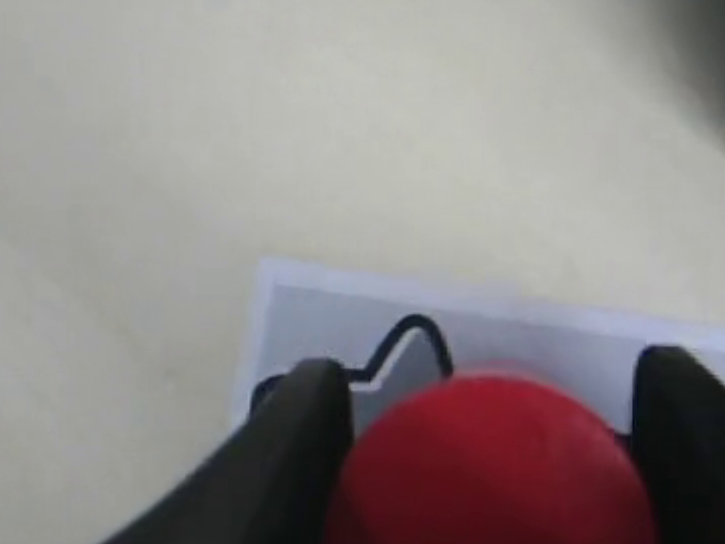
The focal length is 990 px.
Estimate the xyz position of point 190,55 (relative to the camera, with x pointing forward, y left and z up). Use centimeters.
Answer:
(18.0, 3.1, 3.9)

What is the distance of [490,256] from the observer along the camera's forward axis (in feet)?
0.55

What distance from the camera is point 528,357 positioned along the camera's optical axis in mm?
164

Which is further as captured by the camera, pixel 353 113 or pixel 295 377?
pixel 353 113

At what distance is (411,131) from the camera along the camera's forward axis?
0.562ft

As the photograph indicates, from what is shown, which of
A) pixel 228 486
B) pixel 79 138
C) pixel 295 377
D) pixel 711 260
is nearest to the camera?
pixel 228 486

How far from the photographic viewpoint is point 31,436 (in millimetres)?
180

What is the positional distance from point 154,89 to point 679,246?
96mm

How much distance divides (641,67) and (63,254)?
0.11m

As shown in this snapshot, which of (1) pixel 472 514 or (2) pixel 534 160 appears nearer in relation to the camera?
(1) pixel 472 514

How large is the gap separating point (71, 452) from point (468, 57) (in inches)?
3.77

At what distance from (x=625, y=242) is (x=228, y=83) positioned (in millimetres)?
75

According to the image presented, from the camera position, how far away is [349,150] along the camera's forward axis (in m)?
0.17

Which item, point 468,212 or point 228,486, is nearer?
point 228,486

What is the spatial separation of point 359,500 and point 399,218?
0.07m

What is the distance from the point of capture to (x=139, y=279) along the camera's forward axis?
0.584ft

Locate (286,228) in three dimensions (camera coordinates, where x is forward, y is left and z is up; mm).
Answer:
(174, 13, 8)

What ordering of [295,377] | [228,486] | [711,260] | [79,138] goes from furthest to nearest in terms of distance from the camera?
1. [79,138]
2. [711,260]
3. [295,377]
4. [228,486]

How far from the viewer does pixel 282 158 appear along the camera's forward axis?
17.5 cm

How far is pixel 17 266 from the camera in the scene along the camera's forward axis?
182mm

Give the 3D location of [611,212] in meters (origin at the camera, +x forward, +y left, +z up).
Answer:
(0.164, -0.042, 0.010)

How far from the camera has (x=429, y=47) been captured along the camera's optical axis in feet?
0.56
